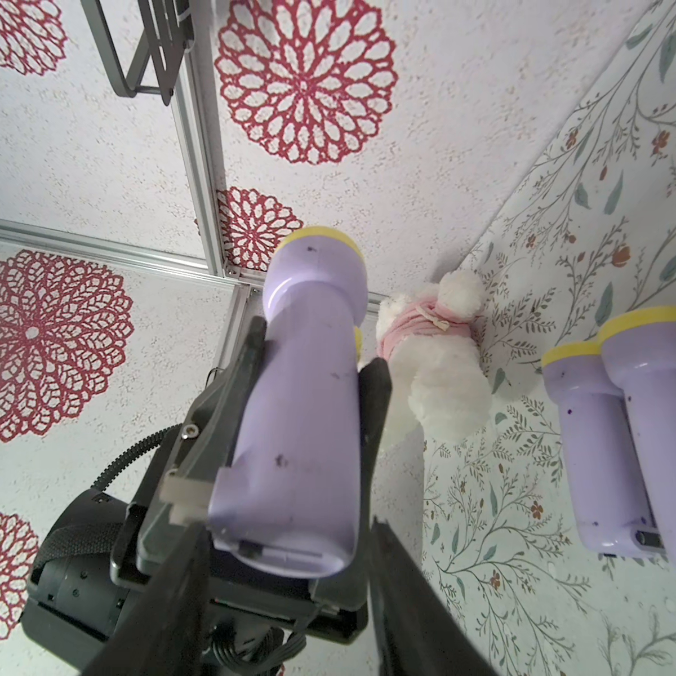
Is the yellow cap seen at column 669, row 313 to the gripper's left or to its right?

Going by the photo, right.

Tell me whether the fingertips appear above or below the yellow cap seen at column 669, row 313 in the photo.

In the photo, the fingertips are below the yellow cap seen at column 669, row 313.

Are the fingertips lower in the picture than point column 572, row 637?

No.

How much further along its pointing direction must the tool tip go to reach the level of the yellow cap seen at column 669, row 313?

Approx. 126 millimetres.

